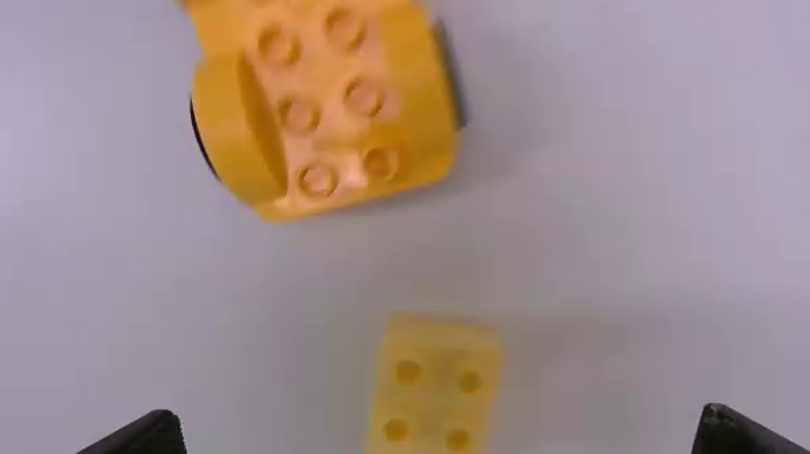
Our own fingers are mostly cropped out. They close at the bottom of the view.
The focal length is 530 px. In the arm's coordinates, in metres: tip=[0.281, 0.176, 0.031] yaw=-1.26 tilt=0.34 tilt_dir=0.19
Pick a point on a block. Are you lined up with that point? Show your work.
Block: at (430, 397)
Where the gripper would land: (431, 353)
Offset right in the picture ~ 0.000 m
Offset up in the picture ~ -0.013 m
Picture right, in the arm's axes = (cos(yaw), sin(yaw)) = (cos(-1.26), sin(-1.26)) = (0.306, -0.952)
Picture up, in the arm's axes = (-sin(yaw), cos(yaw)) = (0.952, 0.306)
Move = offset right * picture right + offset up * picture up = 0.000 * (0.306, -0.952) + (-0.013) * (0.952, 0.306) = (-0.012, -0.004) m
Goal = tip + move = (0.281, 0.176) + (-0.012, -0.004) = (0.269, 0.172) m
Distance to move = sqrt((-0.012)**2 + (-0.004)**2) = 0.013 m
Lined up (within 0.02 m)? 0.013 < 0.02, so yes
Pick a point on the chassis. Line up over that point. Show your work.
Chassis: at (310, 89)
Where the gripper would land: (431, 353)
Offset right in the picture ~ -0.027 m
Offset up in the picture ~ 0.067 m
Picture right, in the arm's axes = (cos(yaw), sin(yaw)) = (cos(-1.26), sin(-1.26)) = (0.306, -0.952)
Picture up, in the arm's axes = (-sin(yaw), cos(yaw)) = (0.952, 0.306)
Move = offset right * picture right + offset up * picture up = -0.027 * (0.306, -0.952) + 0.067 * (0.952, 0.306) = (0.056, 0.046) m
Goal = tip + move = (0.281, 0.176) + (0.056, 0.046) = (0.337, 0.222) m
Distance to move = sqrt(0.056**2 + 0.046**2) = 0.072 m
Lined up already (within 0.02 m)? 0.072 >= 0.02, so no
